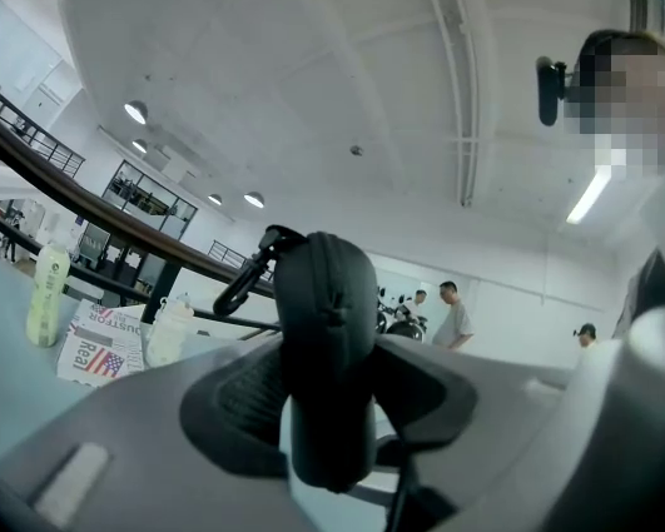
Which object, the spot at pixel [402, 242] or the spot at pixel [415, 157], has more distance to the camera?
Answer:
The spot at pixel [402, 242]
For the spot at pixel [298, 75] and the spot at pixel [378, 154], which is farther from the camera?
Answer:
The spot at pixel [378, 154]
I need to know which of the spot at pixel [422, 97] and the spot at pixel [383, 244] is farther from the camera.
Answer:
The spot at pixel [383, 244]
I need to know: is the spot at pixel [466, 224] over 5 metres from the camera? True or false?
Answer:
False
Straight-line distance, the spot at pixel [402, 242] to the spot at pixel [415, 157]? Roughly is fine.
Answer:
1.6 metres
